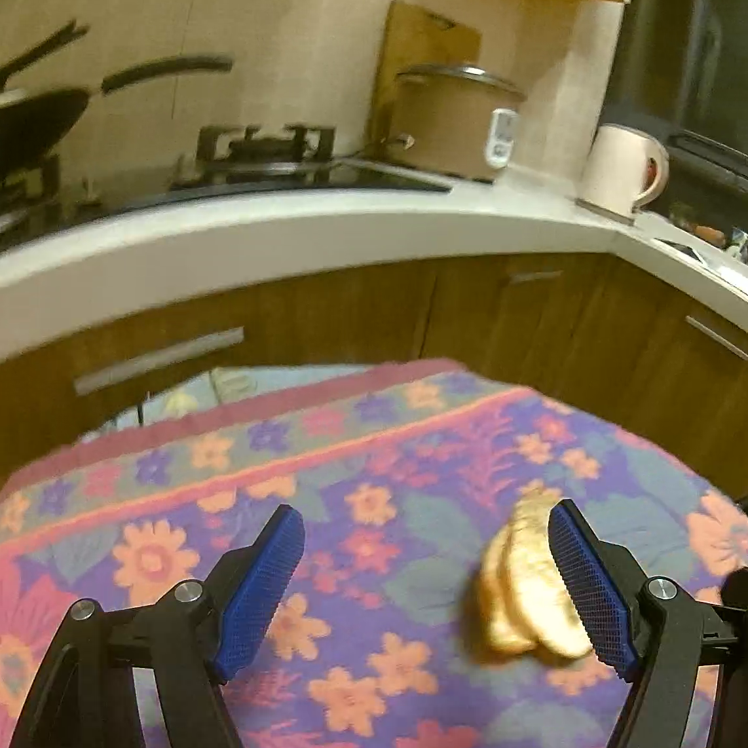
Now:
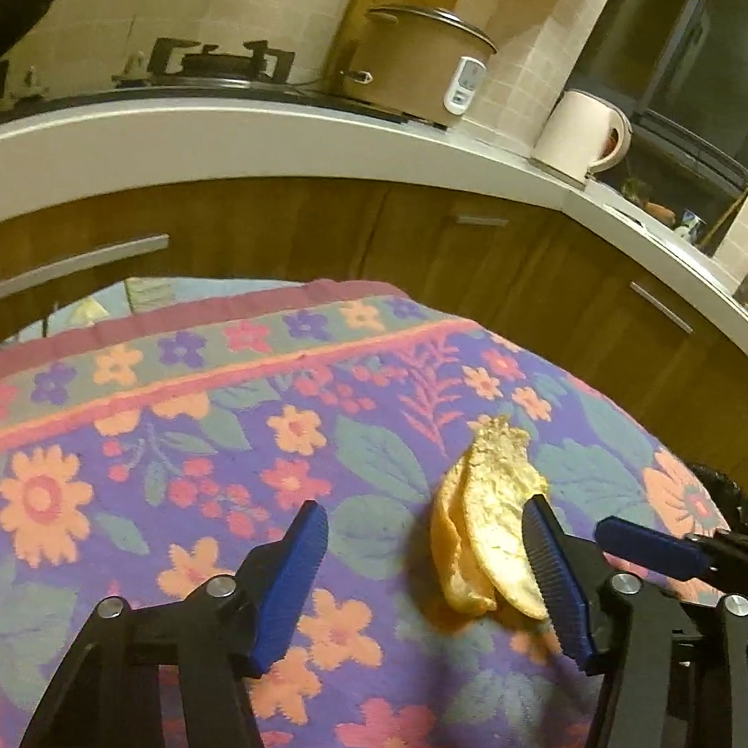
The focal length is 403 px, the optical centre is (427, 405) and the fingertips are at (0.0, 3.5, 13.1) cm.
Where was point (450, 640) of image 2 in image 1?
[494, 674]
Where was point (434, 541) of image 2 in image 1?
[479, 593]
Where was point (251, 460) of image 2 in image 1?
[332, 530]
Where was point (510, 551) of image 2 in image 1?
[550, 600]
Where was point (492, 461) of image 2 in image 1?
[534, 525]
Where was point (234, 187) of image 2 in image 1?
[294, 282]
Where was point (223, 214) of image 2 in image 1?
[289, 303]
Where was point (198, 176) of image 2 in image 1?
[260, 279]
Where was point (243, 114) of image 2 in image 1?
[292, 219]
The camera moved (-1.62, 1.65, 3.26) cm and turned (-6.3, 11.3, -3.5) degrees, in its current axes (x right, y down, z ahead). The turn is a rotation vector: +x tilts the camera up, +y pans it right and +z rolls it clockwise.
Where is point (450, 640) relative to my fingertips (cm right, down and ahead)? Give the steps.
Same point in image 1: (494, 674)
Lens distortion: too large to triangulate
Depth ≈ 13.1 cm
Right of the camera ≈ 0.8 cm
Down from the camera ≈ 8.7 cm
Offset = (right, down, depth) - fingertips = (0.8, 8.7, 13.1) - (0.0, 3.5, 13.1) = (0.8, 5.2, 0.0) cm
Between the fingers? no
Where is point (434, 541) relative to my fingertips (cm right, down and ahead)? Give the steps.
Same point in image 1: (479, 593)
Lens distortion: too large to triangulate
Depth ≈ 13.6 cm
Right of the camera ≈ 0.2 cm
Down from the camera ≈ 4.8 cm
Offset = (right, down, depth) - fingertips = (0.2, 4.8, 13.6) - (0.0, 3.5, 13.1) = (0.2, 1.3, 0.5) cm
Between the fingers? maybe
